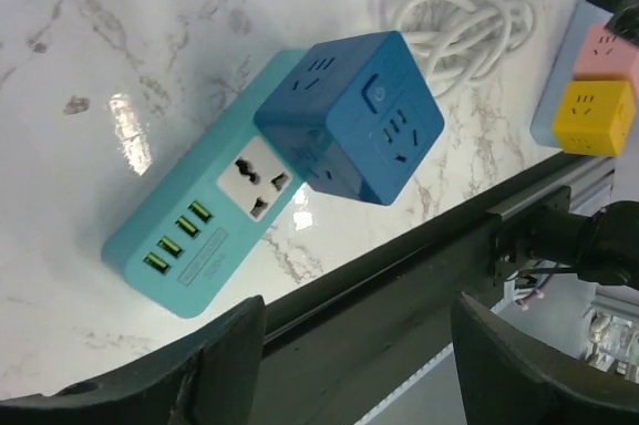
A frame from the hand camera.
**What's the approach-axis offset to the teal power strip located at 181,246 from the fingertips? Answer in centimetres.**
5.1 cm

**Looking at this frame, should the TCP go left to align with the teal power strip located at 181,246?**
yes

